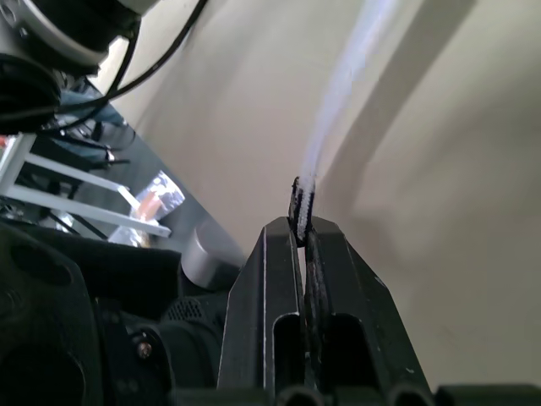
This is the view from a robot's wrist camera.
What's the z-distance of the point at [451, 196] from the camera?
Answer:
97 millimeters or so.
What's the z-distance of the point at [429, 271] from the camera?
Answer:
95 millimeters or so.
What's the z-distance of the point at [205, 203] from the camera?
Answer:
184 millimeters or so.
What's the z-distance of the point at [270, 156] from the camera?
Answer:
155 millimeters or so.
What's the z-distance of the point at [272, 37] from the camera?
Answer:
183 millimeters or so.
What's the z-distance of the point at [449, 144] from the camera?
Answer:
101 millimeters or so.
